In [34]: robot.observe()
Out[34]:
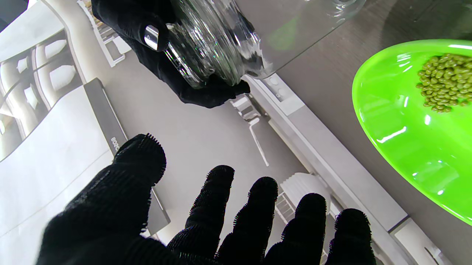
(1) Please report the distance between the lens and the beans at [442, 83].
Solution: Maybe 161mm.
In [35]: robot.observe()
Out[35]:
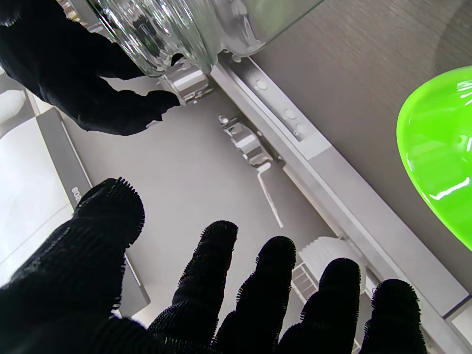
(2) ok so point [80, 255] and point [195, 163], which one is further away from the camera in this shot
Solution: Point [195, 163] is further.
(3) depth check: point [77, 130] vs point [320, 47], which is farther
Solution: Looks like point [77, 130].
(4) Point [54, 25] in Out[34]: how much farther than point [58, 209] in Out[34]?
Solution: Around 251mm deeper.
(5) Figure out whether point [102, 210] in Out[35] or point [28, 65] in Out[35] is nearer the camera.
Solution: Closer: point [102, 210] in Out[35]
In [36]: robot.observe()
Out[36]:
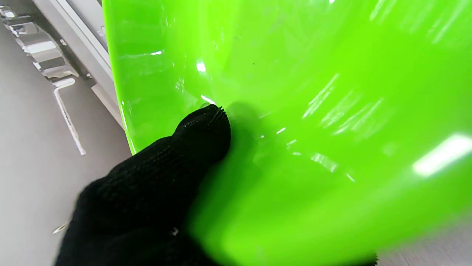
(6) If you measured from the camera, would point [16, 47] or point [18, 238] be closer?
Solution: Pretty sure it's point [18, 238].
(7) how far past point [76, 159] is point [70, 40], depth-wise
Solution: About 45mm further away.
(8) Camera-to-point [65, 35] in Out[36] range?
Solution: 332mm.
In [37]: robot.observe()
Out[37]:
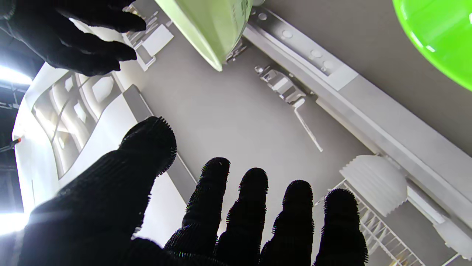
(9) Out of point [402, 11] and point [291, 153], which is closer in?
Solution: Going with point [402, 11].
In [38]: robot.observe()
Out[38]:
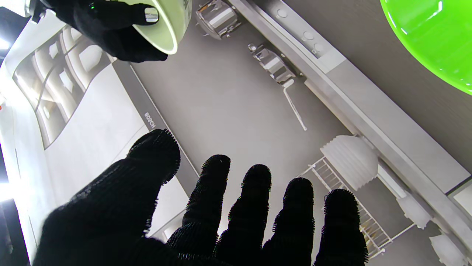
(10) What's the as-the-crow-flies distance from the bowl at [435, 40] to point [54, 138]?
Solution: It's about 981mm.
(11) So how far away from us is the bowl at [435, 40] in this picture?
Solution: It's roughly 178mm from the lens.
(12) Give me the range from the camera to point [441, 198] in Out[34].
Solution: Approximately 191mm.
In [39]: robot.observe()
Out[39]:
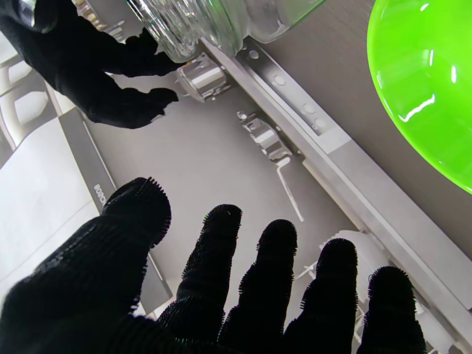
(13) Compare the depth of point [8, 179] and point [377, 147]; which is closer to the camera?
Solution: Point [377, 147] is closer to the camera.
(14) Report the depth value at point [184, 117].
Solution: Point [184, 117] sits about 593mm away.
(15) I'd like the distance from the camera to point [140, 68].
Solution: Depth: 267mm.
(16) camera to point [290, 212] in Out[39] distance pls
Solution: The camera is 468mm from point [290, 212] in Out[39].
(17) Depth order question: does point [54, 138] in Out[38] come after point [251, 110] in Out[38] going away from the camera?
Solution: Yes
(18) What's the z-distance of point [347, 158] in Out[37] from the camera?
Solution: Its depth is about 392mm.
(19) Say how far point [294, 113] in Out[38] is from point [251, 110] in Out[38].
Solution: 98mm or so.
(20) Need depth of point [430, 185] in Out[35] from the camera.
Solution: About 214mm.
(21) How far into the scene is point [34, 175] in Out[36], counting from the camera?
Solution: 260mm from the camera.
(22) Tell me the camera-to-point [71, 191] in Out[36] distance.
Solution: Somewhere near 274mm.
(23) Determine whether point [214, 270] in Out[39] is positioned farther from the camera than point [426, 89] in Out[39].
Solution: No
